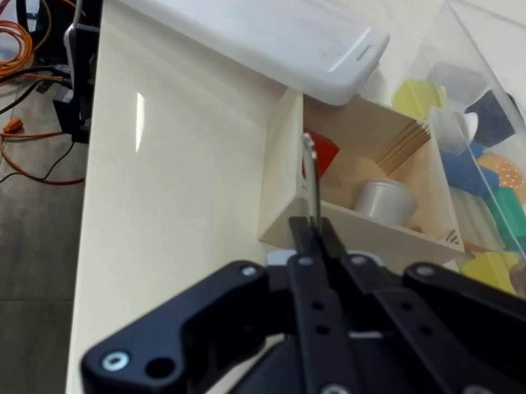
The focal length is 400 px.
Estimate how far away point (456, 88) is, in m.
0.374
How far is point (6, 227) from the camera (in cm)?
109.0
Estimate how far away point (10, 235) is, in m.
1.083
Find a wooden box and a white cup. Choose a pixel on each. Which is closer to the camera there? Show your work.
Wooden box: pixel (366, 127), depth ≈ 36.1 cm
White cup: pixel (386, 201), depth ≈ 30.2 cm
Comparison: 30.2 < 36.1
Answer: white cup
